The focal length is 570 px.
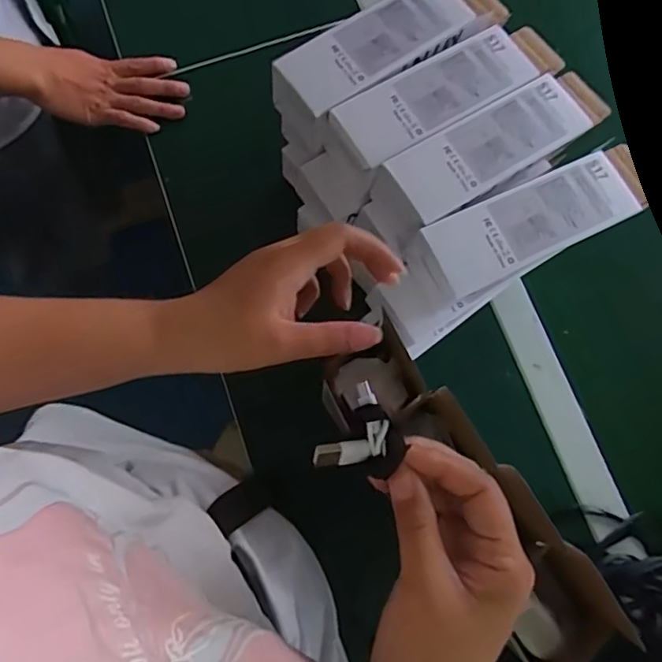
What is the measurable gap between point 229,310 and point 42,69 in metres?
0.447

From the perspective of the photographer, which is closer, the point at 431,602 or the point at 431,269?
the point at 431,602

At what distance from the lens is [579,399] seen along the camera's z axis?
0.615 m

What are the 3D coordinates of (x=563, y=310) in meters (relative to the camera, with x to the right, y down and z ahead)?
(0.249, -0.022, 0.611)

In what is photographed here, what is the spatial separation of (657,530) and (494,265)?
32.7cm

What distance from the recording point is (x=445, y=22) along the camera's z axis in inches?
19.37

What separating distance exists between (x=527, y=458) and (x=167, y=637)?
470mm

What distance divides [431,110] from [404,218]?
3.61 inches

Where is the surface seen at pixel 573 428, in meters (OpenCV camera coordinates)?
(0.250, 0.100, 0.586)

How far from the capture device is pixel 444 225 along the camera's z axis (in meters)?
0.441

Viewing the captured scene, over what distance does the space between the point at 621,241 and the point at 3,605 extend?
585 mm

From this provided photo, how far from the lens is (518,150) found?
46.1cm

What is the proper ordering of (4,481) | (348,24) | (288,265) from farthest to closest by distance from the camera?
(348,24) → (288,265) → (4,481)

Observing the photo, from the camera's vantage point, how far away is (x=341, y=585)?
0.440 metres

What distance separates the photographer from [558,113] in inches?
18.51

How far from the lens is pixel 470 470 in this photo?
0.896 feet

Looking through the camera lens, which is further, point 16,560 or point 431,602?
point 431,602

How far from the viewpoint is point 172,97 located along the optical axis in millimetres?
675

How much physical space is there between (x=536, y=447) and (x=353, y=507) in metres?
0.231

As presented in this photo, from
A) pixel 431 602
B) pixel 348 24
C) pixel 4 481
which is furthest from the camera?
pixel 348 24

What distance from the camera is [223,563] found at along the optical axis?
30.9 cm

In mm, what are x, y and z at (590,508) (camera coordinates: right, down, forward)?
(254, 174, 557)
